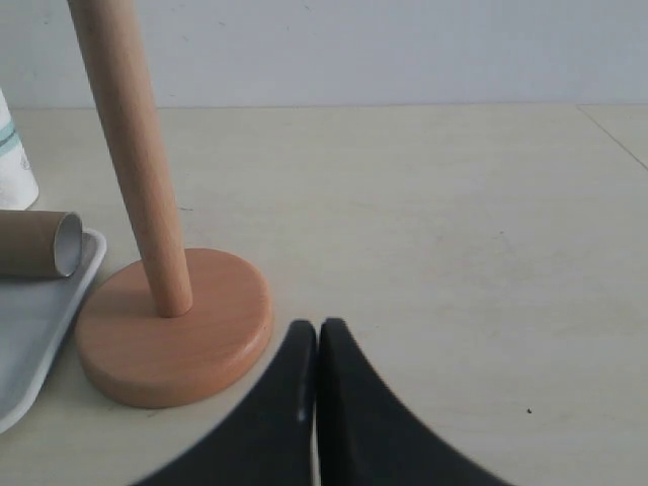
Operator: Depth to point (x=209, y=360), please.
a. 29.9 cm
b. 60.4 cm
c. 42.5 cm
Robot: a
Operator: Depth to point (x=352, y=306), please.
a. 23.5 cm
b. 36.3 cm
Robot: b
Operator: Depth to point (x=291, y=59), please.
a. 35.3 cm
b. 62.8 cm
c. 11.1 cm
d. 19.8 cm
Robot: b
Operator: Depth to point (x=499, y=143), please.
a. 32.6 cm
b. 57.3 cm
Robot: b
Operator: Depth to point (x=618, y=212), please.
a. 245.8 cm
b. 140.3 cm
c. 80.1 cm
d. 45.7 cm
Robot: d
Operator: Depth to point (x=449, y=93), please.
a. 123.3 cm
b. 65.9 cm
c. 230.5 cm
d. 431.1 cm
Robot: b
